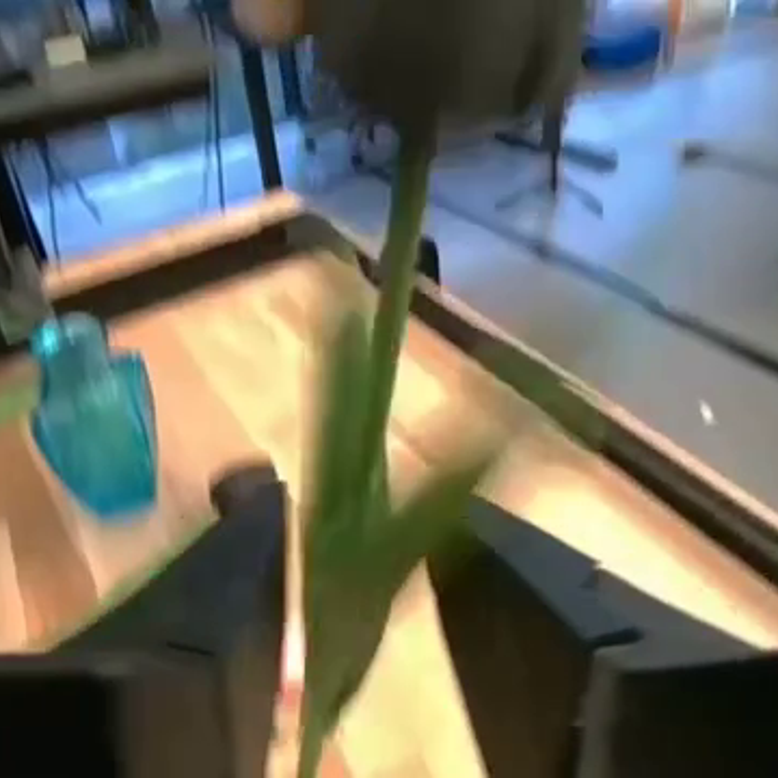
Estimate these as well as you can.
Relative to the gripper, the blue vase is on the left.
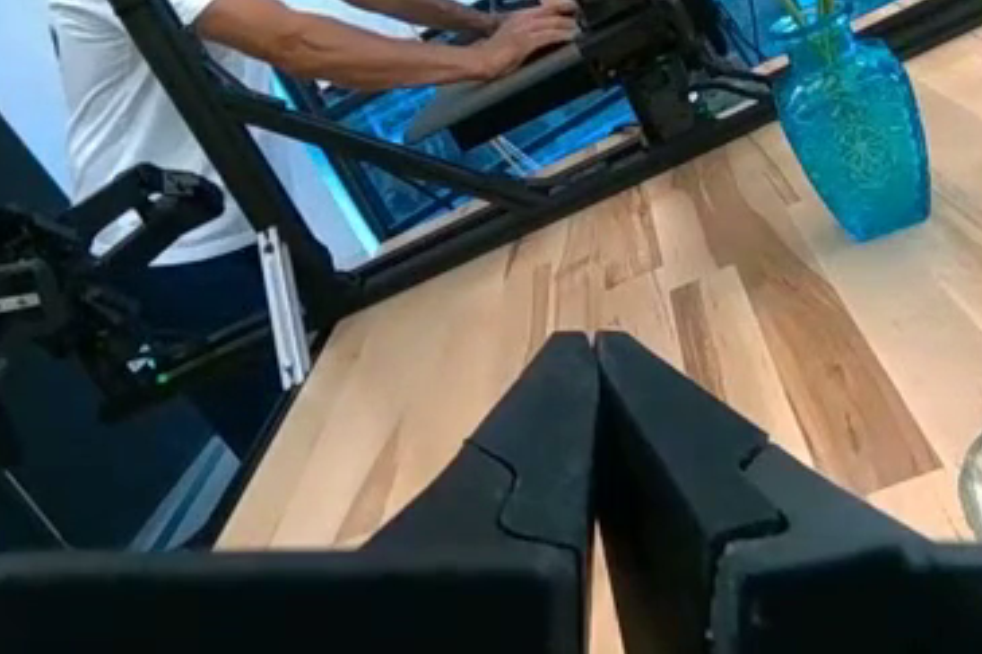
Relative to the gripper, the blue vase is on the right.
